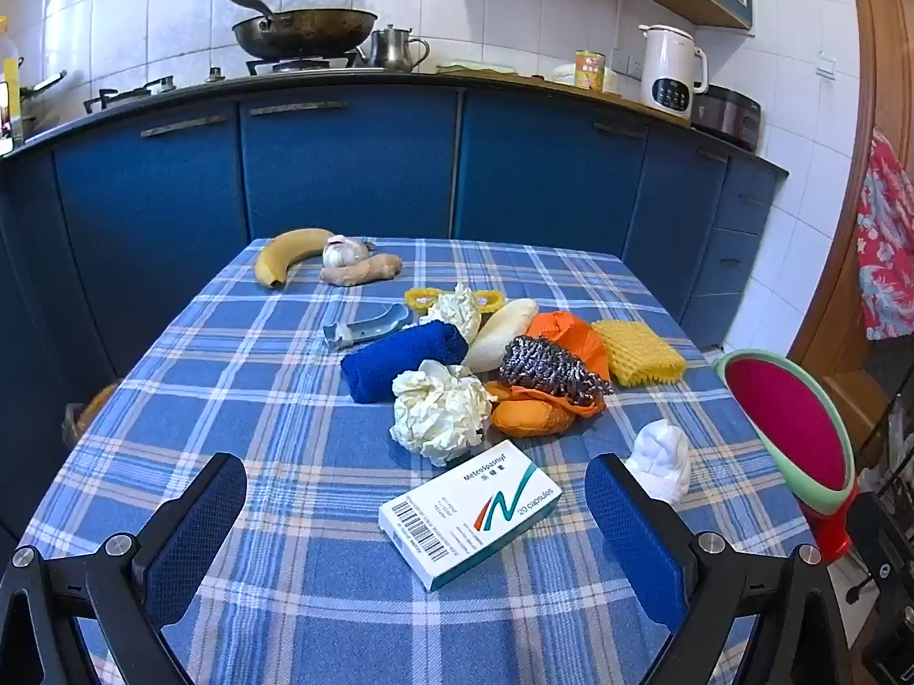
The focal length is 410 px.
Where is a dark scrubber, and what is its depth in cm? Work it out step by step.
Location: (549, 370)
Edges: (551, 395), (565, 349)
Size in the image = sqrt((565 - 551)^2 + (395 - 349)^2) = 48 px
Real size ≈ 3.3 cm
Depth = focal length * real size / size in the image = 410 * 3.3 / 48 = 28.2 cm
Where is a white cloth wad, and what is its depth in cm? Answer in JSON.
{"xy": [660, 459], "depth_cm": 18.8}
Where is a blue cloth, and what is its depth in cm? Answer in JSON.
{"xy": [406, 361], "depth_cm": 26.2}
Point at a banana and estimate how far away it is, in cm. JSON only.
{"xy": [288, 253], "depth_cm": 46.2}
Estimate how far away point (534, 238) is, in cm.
82.0
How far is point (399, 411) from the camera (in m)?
0.229
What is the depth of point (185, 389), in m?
0.283
